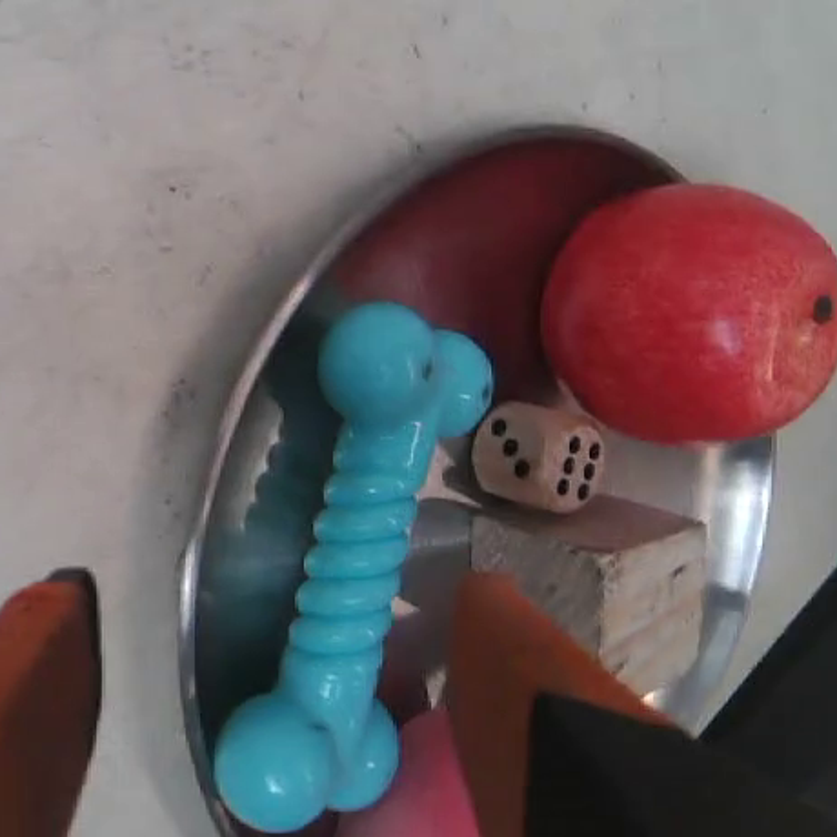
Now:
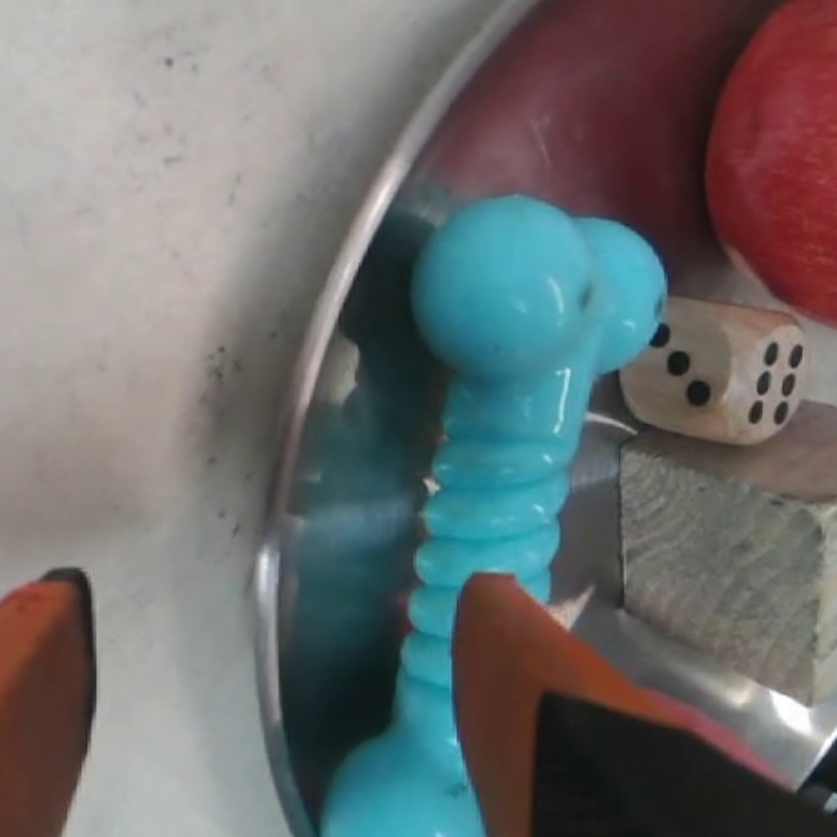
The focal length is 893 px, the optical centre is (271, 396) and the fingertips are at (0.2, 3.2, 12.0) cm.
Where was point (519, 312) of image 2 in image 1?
[383, 374]
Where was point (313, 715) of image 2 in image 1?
[218, 675]
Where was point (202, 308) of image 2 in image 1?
[173, 350]
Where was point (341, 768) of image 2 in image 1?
[234, 715]
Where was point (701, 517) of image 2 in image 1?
[524, 566]
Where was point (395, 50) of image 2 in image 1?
[321, 202]
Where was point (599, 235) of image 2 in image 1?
[447, 338]
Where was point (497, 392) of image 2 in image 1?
[368, 432]
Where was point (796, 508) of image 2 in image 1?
[585, 555]
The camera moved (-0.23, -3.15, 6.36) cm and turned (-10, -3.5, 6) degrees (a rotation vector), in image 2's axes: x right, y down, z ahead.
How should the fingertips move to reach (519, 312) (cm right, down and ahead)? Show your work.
In image 1: (383, 374)
Lens distortion: small
Corrected for the turn = (383, 374) rotated by (10, 3.5, -6) degrees = (431, 200)
Disparity in y = 200 - 312 = -112 px
Pixels from centre = 200 - 396 = -196 px
Depth = (focal length * move down - pixels from centre * move ahead) / disparity = (893 * (-3.15) - (-196) * 6.36) / (-112) = (-2812.95 - (-1246.56)) / (-112) = -1566.39 / (-112) = 14.0 cm
Right of the camera = (x - centre x) * depth / focal length = (519 - 271) * 14.0 / 893 = 3.9 cm
Down from the camera = (y - centre y) * depth / focal length = (312 - 396) * 14.0 / 893 = -1.3 cm
From the fingertips = (right, down, depth) - fingertips = (3.9, -1.3, 14.0) - (0.2, 3.2, 12.0) = (3.7, -4.5, 2.0) cm
If I closed now, would that point be between the fingertips? no
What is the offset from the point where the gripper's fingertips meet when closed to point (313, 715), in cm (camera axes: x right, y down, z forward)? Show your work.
In image 1: (218, 675)
Lens distortion: small
Corrected for the turn = (218, 675) rotated by (10, 3.5, -6) degrees = (294, 512)
Disparity in y = 512 - 715 = -203 px
Pixels from centre = 512 - 396 = 116 px
Depth = (focal length * move down - pixels from centre * move ahead) / disparity = (893 * (-3.15) - 116 * 6.36) / (-203) = (-2812.95 - 737.76) / (-203) = -3550.71 / (-203) = 17.5 cm
Right of the camera = (x - centre x) * depth / focal length = (313 - 271) * 17.5 / 893 = 0.8 cm
Down from the camera = (y - centre y) * depth / focal length = (715 - 396) * 17.5 / 893 = 6.3 cm
From the fingertips = (right, down, depth) - fingertips = (0.8, 6.3, 17.5) - (0.2, 3.2, 12.0) = (0.6, 3.1, 5.5) cm
If I closed now, would that point be between the fingertips? no
